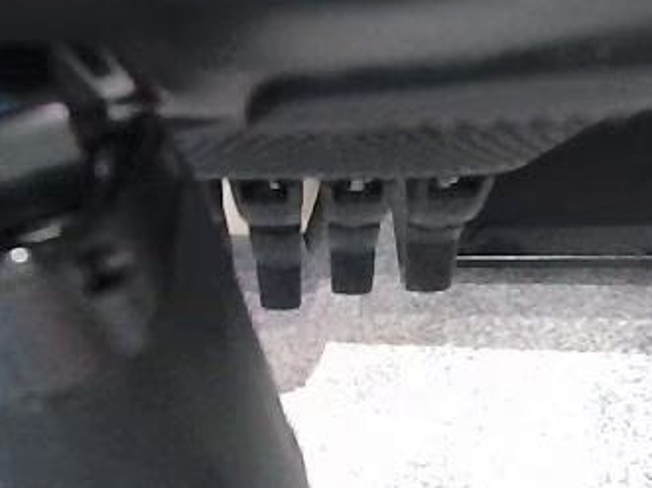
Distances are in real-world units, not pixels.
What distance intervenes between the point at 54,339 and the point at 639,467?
1.513 ft

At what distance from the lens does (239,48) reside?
0.054 meters

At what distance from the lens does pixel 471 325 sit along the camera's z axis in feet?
1.725

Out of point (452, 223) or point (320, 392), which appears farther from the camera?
point (320, 392)

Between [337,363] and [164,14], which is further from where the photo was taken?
[337,363]

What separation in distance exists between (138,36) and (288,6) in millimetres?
13

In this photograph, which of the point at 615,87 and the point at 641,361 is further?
the point at 641,361

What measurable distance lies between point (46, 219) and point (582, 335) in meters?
0.505

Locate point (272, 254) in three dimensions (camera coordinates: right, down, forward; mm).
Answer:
(-13, 3, 145)

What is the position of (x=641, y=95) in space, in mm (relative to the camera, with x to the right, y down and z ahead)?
(29, -13, 60)

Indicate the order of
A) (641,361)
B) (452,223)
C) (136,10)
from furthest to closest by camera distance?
(641,361) > (452,223) > (136,10)

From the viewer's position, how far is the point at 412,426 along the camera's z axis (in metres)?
0.467

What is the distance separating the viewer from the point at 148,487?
0.210ft

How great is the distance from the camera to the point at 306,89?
5.8cm

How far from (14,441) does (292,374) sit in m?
0.479

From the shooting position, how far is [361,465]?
452 mm

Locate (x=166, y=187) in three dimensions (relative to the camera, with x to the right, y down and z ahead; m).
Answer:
(-0.017, -0.006, 0.063)

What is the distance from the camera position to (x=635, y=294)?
514mm

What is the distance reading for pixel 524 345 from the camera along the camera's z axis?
50.1cm

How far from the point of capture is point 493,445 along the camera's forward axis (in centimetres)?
44.4

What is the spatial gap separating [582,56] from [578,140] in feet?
1.395

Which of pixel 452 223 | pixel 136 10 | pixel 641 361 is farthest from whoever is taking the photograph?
pixel 641 361

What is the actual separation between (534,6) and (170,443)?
5.5 cm
